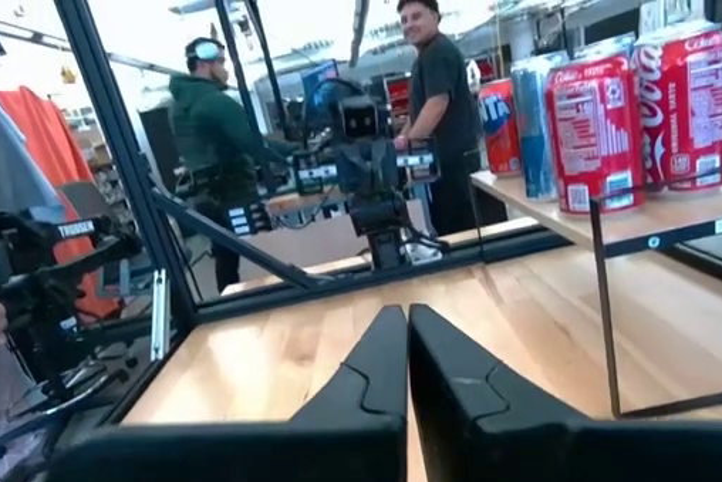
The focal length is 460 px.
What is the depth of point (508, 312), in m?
0.57
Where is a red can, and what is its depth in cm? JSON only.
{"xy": [495, 97], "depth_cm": 57.7}
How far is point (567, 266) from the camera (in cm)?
65.8
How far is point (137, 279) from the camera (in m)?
2.68
